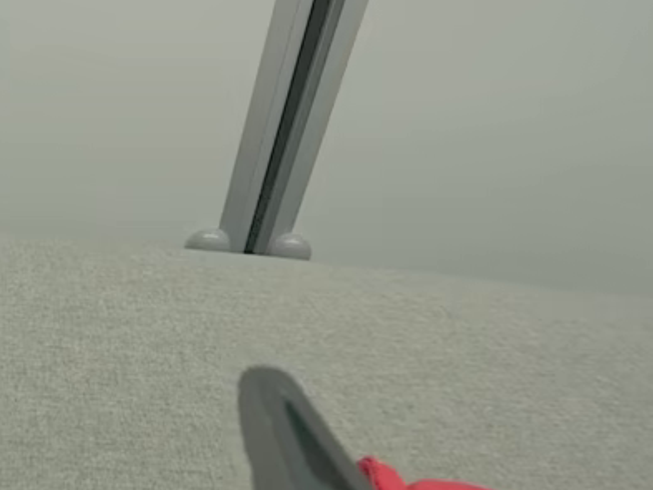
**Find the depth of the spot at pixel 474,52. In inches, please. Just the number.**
28.7

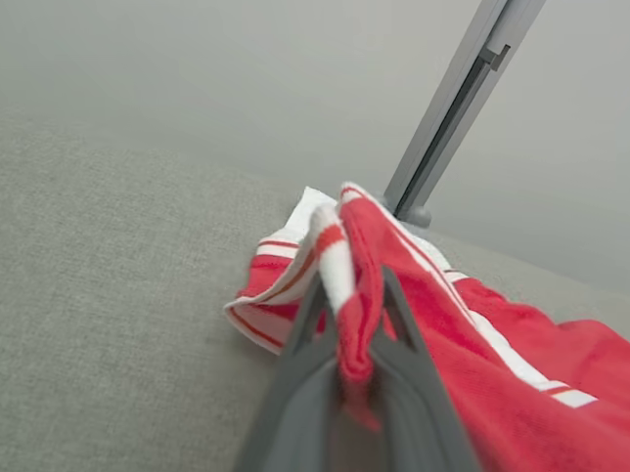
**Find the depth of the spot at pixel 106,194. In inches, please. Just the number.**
12.3

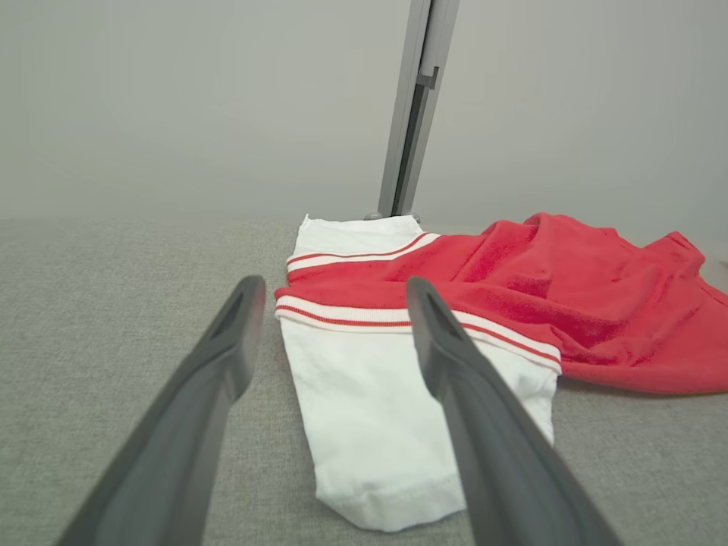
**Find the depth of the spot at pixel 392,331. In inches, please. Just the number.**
8.4

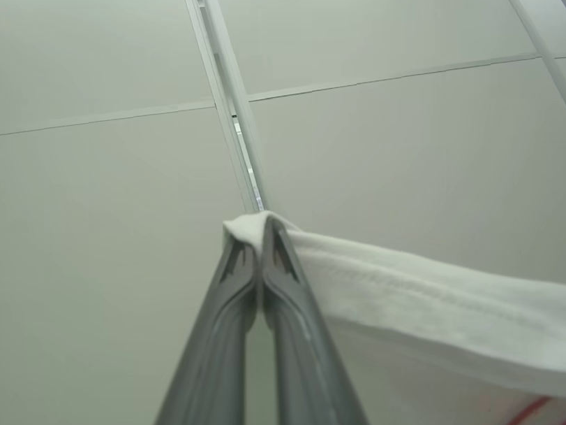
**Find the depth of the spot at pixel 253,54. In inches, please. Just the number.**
33.1

